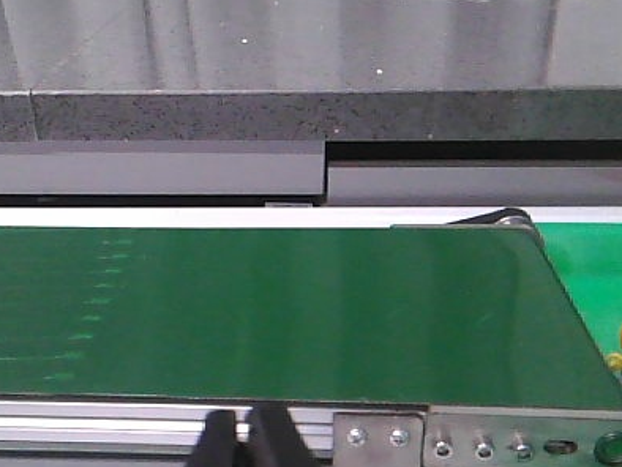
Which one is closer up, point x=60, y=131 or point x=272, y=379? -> point x=272, y=379
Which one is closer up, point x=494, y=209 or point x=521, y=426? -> point x=521, y=426
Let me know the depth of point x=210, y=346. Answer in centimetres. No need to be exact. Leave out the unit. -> 33
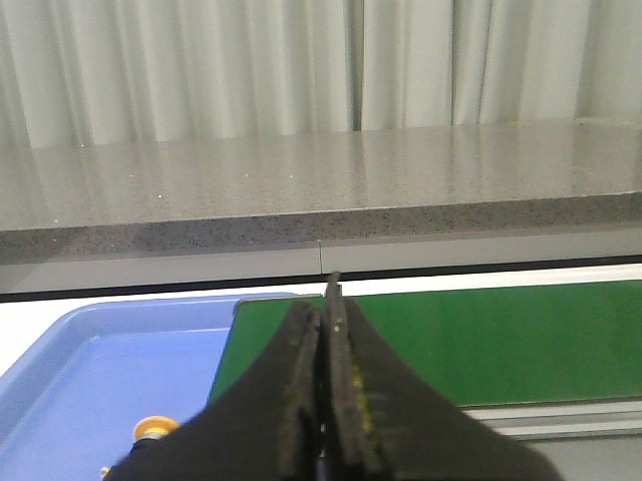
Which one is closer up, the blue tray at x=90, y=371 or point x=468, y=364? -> point x=468, y=364
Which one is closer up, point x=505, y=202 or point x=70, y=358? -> point x=70, y=358
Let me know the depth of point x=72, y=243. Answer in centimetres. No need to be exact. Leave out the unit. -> 61
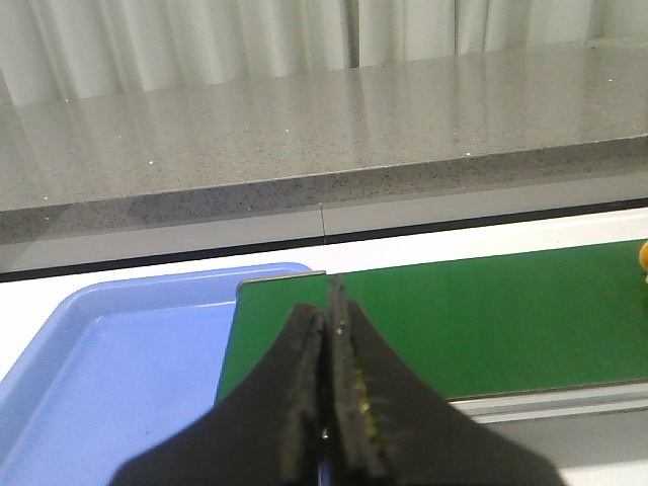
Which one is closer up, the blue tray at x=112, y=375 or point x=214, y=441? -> point x=214, y=441
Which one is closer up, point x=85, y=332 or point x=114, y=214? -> point x=85, y=332
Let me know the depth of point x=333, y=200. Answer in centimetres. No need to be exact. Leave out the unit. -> 60
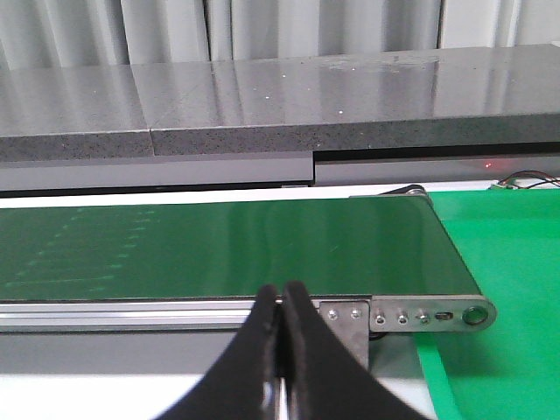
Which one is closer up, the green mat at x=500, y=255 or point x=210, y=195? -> green mat at x=500, y=255
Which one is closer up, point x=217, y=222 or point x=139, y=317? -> point x=139, y=317
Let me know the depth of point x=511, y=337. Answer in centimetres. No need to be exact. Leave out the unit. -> 34
